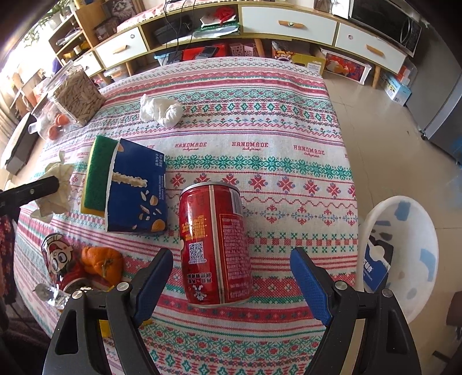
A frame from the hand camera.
For a 3 cm opening, is the red drink can at (215,245) narrow enough?
A: No
B: Yes
-> A
Depth reading at the red drink can at (215,245)?
A: 5.6 cm
B: 2.9 cm
C: 10.7 cm
-> C
How far away does the blue pack at (375,268) sit from the point where this was shot?
A: 12.4 cm
B: 53.4 cm
C: 20.2 cm
D: 32.8 cm
-> C
Next, the distance between the blue snack box at (135,187) and the blue pack at (375,268).
A: 34.1 cm
B: 22.1 cm
-> A
